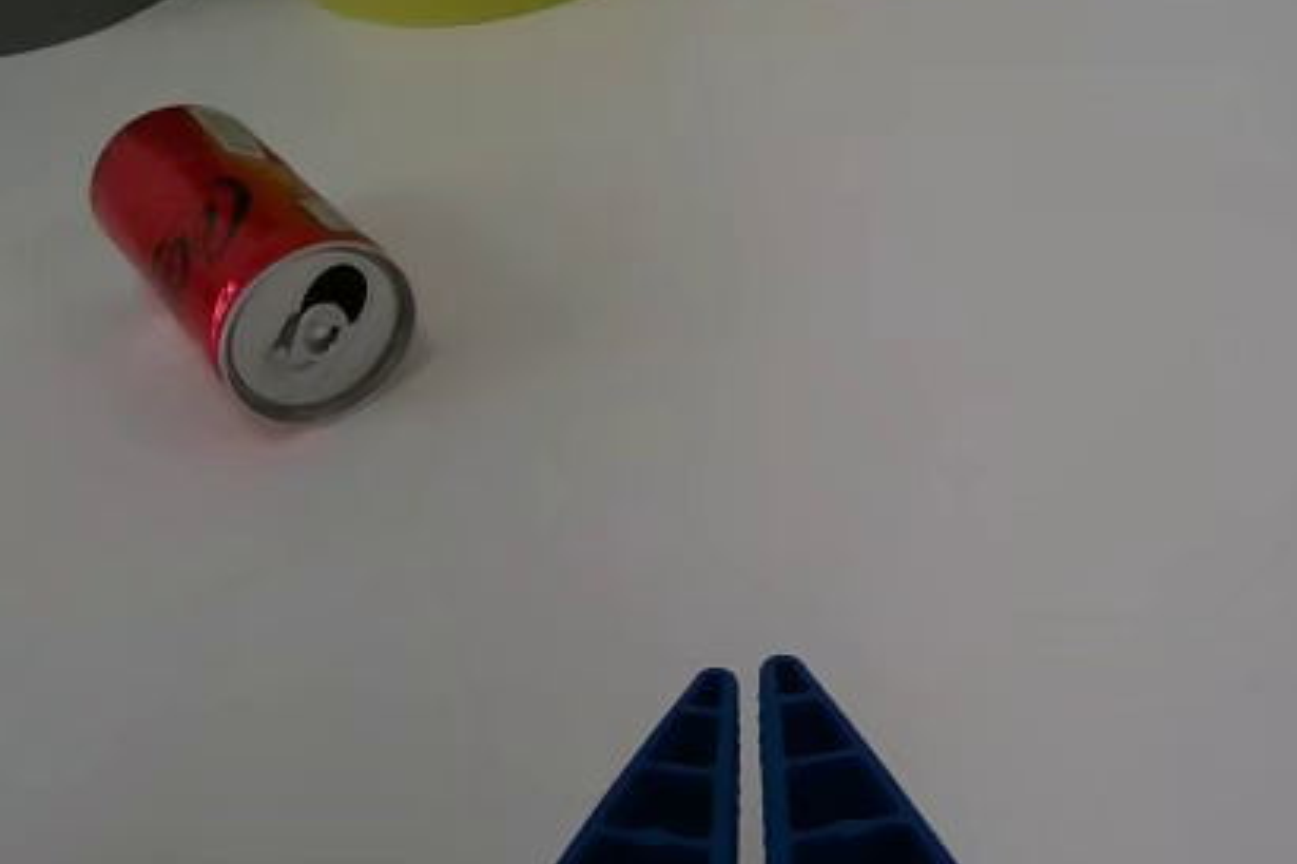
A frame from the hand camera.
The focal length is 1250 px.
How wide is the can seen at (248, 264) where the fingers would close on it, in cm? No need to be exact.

around 5 cm

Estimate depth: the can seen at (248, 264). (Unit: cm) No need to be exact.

around 30 cm

